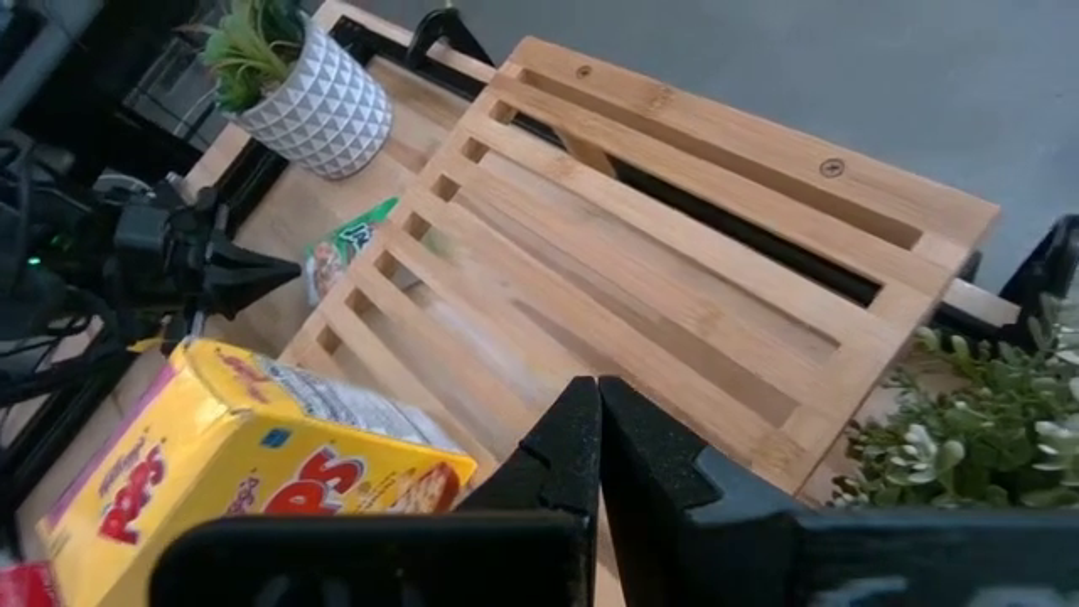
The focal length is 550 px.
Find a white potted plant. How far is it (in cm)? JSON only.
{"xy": [300, 95], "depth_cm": 52.5}
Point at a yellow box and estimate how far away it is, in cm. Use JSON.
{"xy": [248, 437], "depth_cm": 14.7}
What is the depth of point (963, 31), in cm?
125.8
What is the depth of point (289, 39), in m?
0.509
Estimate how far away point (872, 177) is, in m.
0.212
